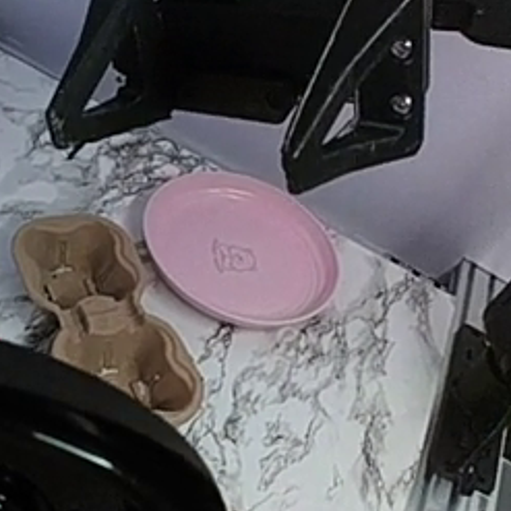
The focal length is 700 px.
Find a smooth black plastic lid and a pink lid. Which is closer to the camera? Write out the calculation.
Smooth black plastic lid: at (15, 493), depth ≈ 8.4 cm
Pink lid: at (232, 243), depth ≈ 69.3 cm
Compare the depths: 8.4 < 69.3
Closer: smooth black plastic lid
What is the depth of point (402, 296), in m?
0.717
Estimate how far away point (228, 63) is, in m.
0.283
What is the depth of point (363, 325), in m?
0.667
